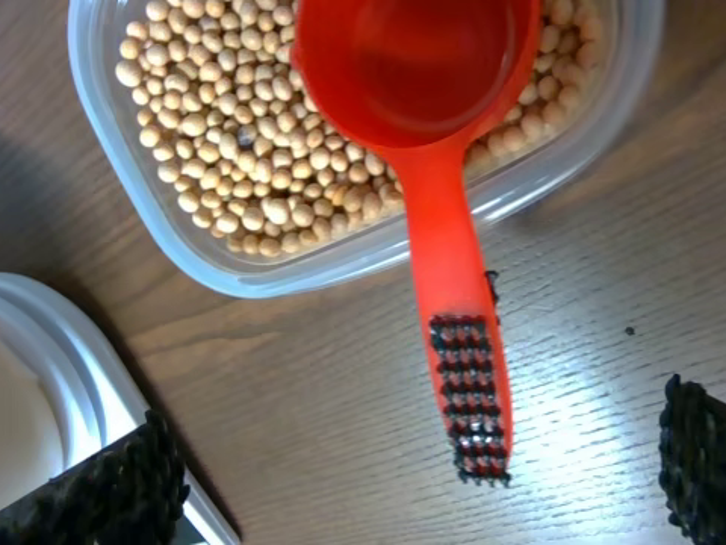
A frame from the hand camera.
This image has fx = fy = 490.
What's the camera depth reading for the spot at (306,386)? I need it in m. Approximately 0.256 m.
Estimate how far from the lens the spot at (79,289) is. I need it in m. Approximately 0.297 m.
Give the depth of the spot at (161,73) relative to the camera. I need it in m. Approximately 0.164 m.
Given the spot at (439,246) and the spot at (65,149), return the one farther from the camera. The spot at (65,149).
is the spot at (344,516) behind the spot at (626,367) depth-wise
Answer yes or no. Yes.
